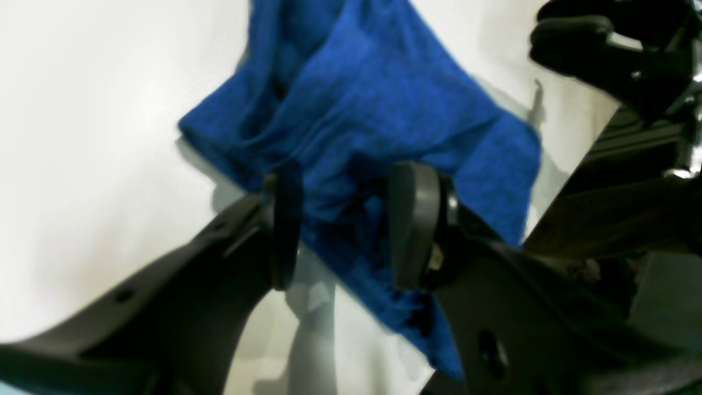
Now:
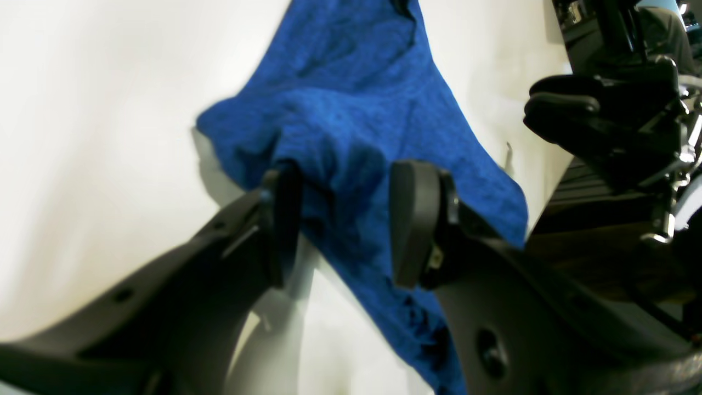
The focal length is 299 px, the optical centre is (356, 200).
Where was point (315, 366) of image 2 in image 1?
[272, 346]
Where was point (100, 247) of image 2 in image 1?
[21, 244]
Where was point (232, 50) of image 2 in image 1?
[141, 29]
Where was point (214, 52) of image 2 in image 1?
[120, 34]
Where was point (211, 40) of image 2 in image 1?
[116, 22]
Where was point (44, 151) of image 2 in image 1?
out of view
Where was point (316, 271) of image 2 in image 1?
hidden
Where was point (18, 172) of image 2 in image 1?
out of view
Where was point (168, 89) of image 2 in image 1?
[73, 81]
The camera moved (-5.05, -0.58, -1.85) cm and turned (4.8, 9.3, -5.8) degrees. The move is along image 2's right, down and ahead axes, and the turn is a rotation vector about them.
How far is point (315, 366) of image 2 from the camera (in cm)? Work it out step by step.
Same point in image 1: (272, 346)
Lens distortion: small
With the camera's turn undone = (272, 346) rotated by (-4.8, -9.3, 5.8) degrees = (193, 377)
Shift in x = 193 - 315 = -122 px
Pixels from centre = 193 - 356 = -163 px
Depth = (focal length * move right - pixels from centre * move ahead) / shift = (299 * (-5.05) - (-163) * (-1.85)) / (-122) = (-1509.95 - 301.55) / (-122) = -1811.5 / (-122) = 14.8 cm
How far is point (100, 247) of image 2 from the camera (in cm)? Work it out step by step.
Same point in image 1: (21, 244)
Lens distortion: too large to triangulate
Estimated depth: about 10.3 cm
